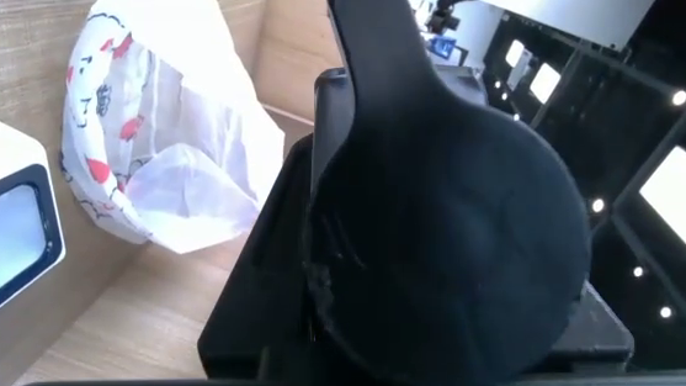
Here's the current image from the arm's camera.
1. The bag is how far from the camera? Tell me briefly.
Roughly 54.9 cm.
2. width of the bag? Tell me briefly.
19.7 cm, roughly.
